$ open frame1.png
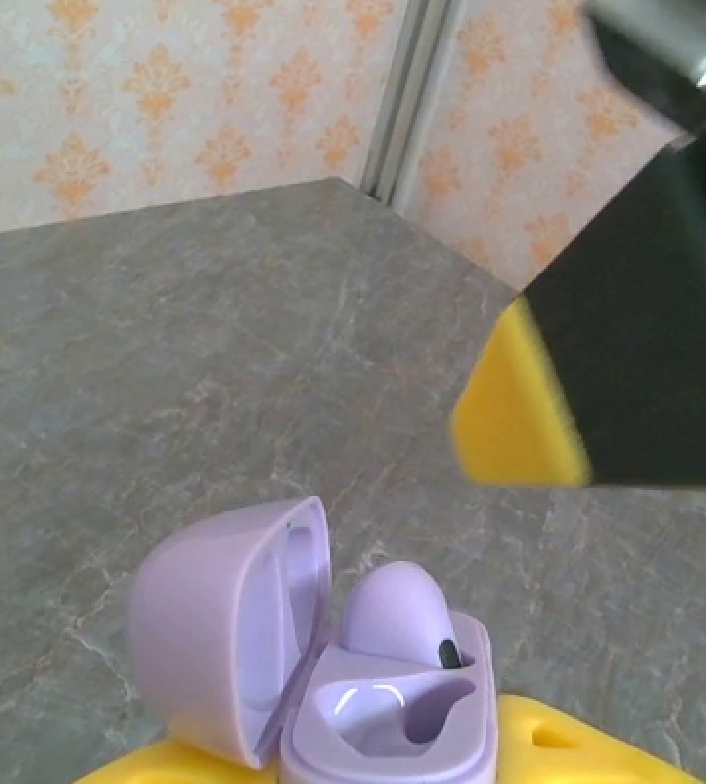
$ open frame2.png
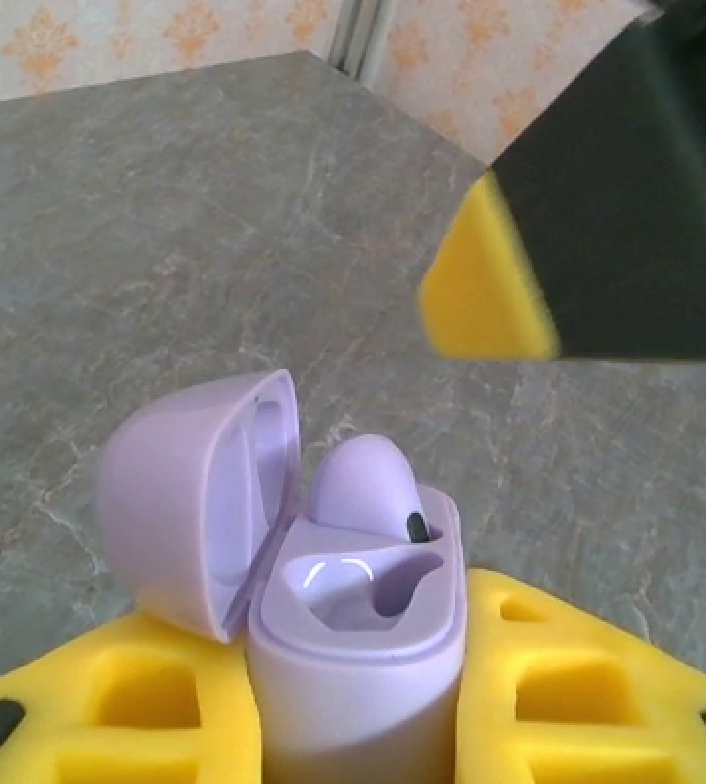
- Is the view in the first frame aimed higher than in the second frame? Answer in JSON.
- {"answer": "yes"}
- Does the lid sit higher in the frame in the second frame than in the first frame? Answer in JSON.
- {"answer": "yes"}
